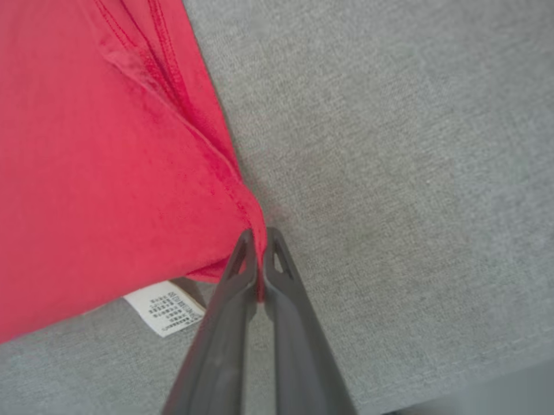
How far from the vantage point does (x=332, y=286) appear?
4.49 inches

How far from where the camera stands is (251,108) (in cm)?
13.0

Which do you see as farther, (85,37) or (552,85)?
(85,37)

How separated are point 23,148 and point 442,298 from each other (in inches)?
8.51

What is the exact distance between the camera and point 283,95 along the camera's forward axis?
0.420 ft

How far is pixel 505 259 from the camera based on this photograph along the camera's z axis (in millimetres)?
105

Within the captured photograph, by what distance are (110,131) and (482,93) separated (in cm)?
16.5

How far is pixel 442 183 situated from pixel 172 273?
11.9 cm

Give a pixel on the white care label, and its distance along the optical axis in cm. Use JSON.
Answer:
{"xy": [165, 307], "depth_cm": 12.3}

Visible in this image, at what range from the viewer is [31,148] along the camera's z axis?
0.479 feet

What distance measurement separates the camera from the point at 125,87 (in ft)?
0.453

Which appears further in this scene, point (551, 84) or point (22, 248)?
point (22, 248)

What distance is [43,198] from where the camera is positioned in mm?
142

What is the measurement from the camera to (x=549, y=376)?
0.339ft

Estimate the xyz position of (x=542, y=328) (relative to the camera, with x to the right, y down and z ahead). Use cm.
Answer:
(10.3, 4.7, 10.3)

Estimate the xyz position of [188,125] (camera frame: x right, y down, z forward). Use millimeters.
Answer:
(-40, -37, 128)

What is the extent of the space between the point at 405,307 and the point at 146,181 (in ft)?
0.411

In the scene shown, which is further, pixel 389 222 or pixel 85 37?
pixel 85 37
